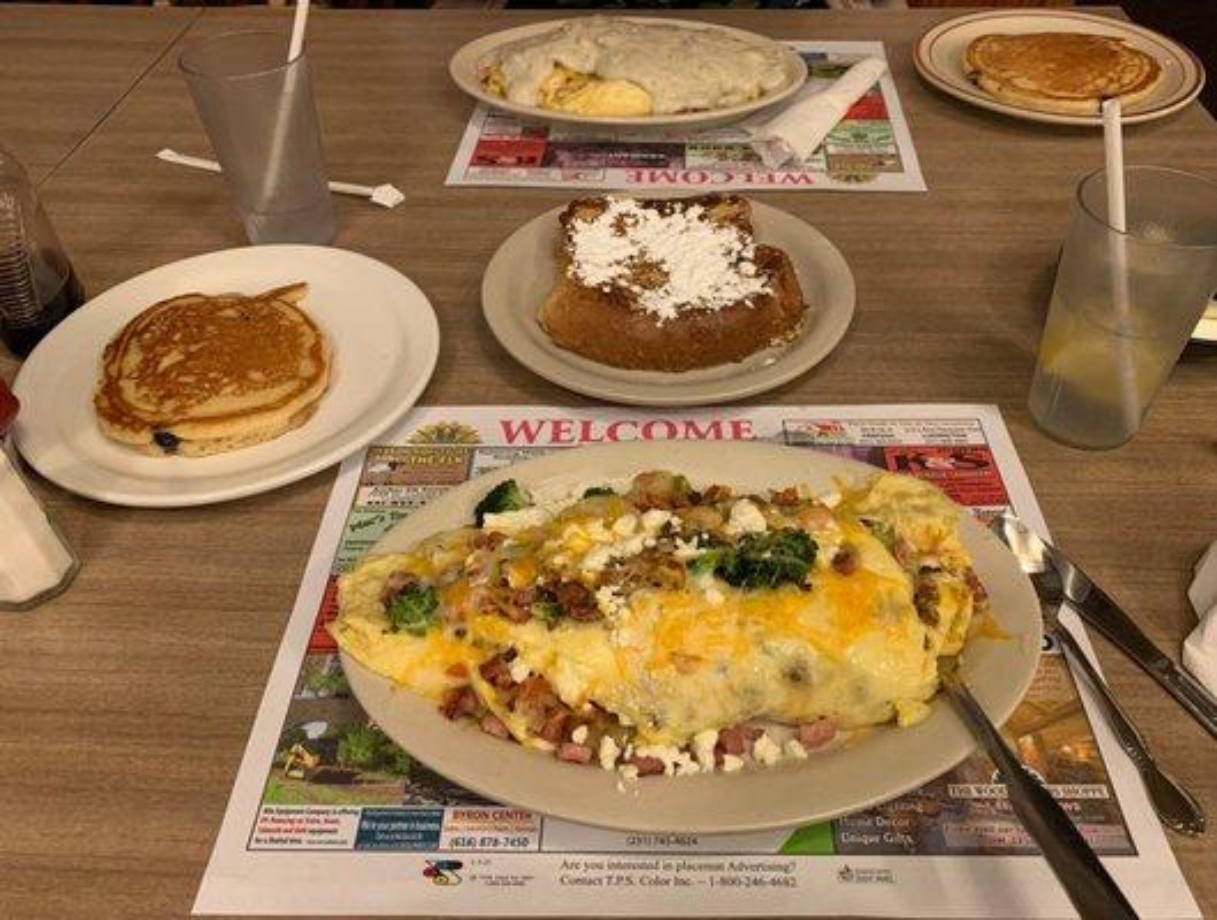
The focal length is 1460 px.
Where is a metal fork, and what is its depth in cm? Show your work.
Position in the image: (1116, 716)
Edges: (999, 520), (1192, 836)
Apparent size = √((1192 − 999)² + (836 − 520)²) = 370 px
Physical size ≈ 16.6 cm
Distance from the camera = focal length × physical size / apparent size = 1460 × 16.6 / 370 = 65.5 cm
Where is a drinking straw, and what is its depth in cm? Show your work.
Position in the image: (1119, 258)
Edges: (1110, 100), (1130, 428)
Apparent size = √((1130 − 1110)² + (428 − 100)²) = 329 px
Physical size ≈ 17.3 cm
Distance from the camera = focal length × physical size / apparent size = 1460 × 17.3 / 329 = 76.8 cm
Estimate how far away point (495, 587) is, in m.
0.68
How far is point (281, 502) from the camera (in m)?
0.81
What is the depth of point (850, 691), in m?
0.65
